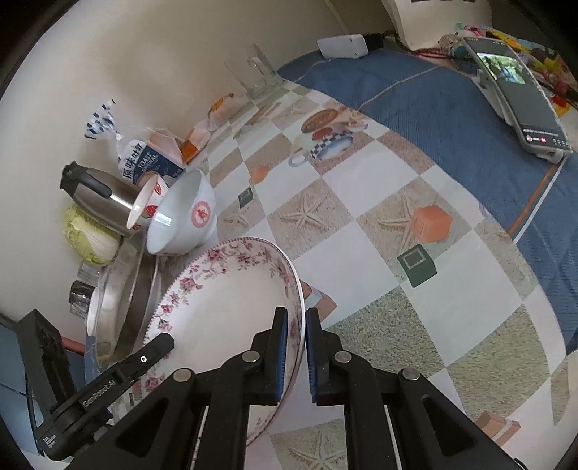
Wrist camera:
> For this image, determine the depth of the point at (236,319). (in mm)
177 millimetres.
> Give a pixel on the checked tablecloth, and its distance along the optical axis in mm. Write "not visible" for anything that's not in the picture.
(361,231), 159 millimetres
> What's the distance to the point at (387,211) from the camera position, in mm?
154 millimetres.
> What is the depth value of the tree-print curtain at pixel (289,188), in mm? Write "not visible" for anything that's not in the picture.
not visible
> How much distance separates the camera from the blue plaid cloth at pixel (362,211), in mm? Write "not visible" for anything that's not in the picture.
not visible
